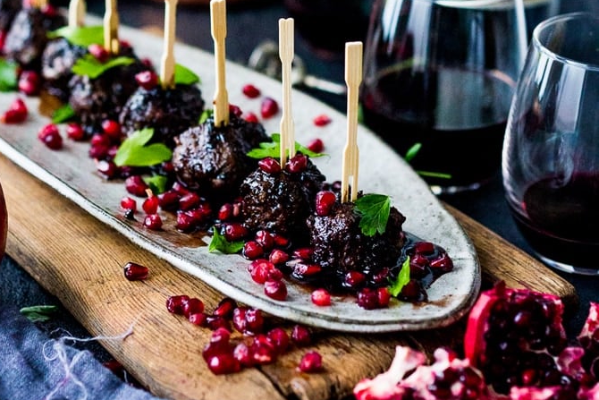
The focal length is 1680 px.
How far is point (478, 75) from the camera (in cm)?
79.2
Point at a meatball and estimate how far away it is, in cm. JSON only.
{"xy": [216, 156], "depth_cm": 75.8}
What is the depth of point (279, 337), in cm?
67.8
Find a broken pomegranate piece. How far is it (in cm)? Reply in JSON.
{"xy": [427, 397], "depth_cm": 64.7}
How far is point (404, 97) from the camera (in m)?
0.799
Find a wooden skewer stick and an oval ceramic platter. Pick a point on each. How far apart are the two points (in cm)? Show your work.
Wooden skewer stick: pixel (352, 120), depth ≈ 70.8 cm
Oval ceramic platter: pixel (185, 245), depth ≈ 73.3 cm
Difference in the image plane ≈ 9.0 cm
Depth difference = 73.3 - 70.8 = 2.5 cm
Distance = sqrt(difference in the image plane^2 + depth difference^2) = sqrt(9.0^2 + 2.5^2) = 9.3 cm
